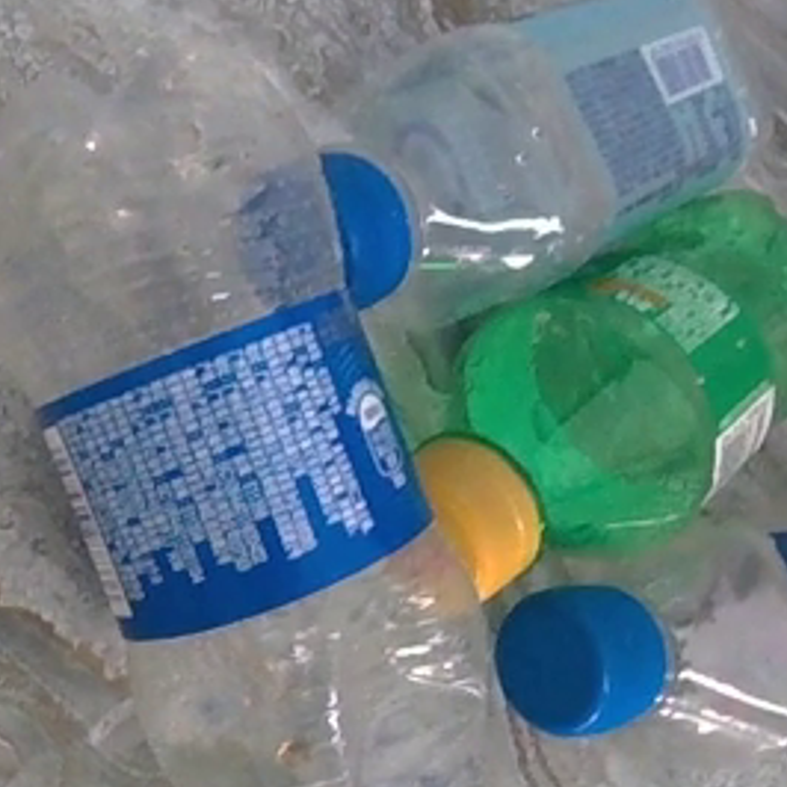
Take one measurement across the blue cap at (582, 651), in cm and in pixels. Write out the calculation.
Actual size: about 2.9 cm
Edges: (582, 587), (582, 735)
Apparent size = 735 - 587 = 148 px
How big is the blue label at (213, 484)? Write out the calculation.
Actual size: about 5.3 cm
Edges: (83, 535), (389, 416)
Apparent size = sqrt((389 - 83)^2 + (535 - 416)^2) = 328 px
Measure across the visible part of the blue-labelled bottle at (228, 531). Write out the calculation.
Actual size: about 5.3 cm
Edges: (102, 577), (411, 465)
Apparent size = sqrt((411 - 102)^2 + (577 - 465)^2) = 329 px
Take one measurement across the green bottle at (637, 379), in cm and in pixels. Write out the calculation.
Actual size: about 5.6 cm
Edges: (578, 272), (706, 502)
Apparent size = sqrt((706 - 578)^2 + (502 - 272)^2) = 263 px
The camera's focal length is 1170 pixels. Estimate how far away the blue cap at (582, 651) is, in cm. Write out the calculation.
Depth = focal length * actual size / apparent size = 1170 * 2.9 / 148 = 22.9 cm
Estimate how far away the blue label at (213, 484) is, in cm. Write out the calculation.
Depth = focal length * actual size / apparent size = 1170 * 5.3 / 328 = 18.9 cm
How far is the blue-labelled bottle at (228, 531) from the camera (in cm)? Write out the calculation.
Depth = focal length * actual size / apparent size = 1170 * 5.3 / 329 = 18.8 cm
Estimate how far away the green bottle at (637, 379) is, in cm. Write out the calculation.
Depth = focal length * actual size / apparent size = 1170 * 5.6 / 263 = 24.9 cm
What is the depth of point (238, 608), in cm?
17.4
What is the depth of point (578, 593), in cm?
24.0
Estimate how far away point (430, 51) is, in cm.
25.7
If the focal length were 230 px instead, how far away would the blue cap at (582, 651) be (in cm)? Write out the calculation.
Depth = focal length * actual size / apparent size = 230 * 2.9 / 148 = 4.5 cm
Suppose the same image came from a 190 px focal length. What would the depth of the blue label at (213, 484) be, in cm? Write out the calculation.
Depth = focal length * actual size / apparent size = 190 * 5.3 / 328 = 3.1 cm
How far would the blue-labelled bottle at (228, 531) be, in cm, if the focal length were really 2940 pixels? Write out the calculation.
Depth = focal length * actual size / apparent size = 2940 * 5.3 / 329 = 47.4 cm
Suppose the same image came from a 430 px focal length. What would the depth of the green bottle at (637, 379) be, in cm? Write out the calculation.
Depth = focal length * actual size / apparent size = 430 * 5.6 / 263 = 9.2 cm
